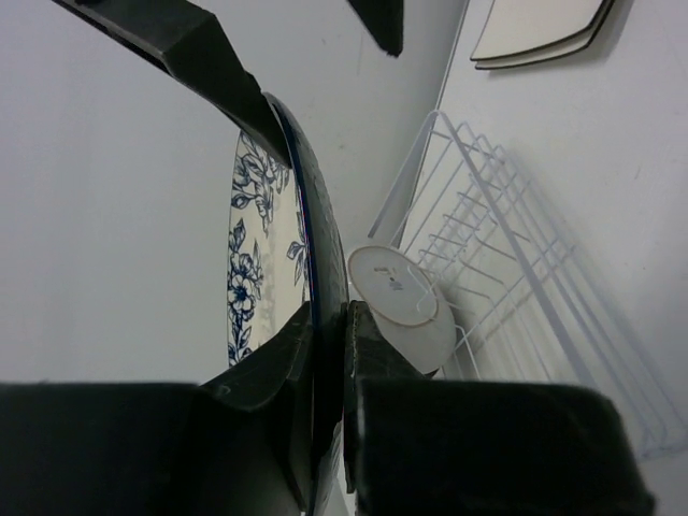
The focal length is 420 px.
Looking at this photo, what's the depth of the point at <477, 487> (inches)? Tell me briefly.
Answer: That's 1.2 inches.
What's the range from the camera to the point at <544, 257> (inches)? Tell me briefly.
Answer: Estimated at 16.7 inches.
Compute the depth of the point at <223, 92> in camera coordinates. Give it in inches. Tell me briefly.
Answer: Roughly 5.5 inches.
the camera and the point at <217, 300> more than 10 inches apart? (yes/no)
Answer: Yes.
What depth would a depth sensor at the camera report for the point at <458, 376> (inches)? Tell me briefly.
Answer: Roughly 21.4 inches from the viewpoint.
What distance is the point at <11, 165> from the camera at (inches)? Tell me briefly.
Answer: Approximately 25.4 inches.
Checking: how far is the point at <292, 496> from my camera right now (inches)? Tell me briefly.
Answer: Depth: 3.2 inches.
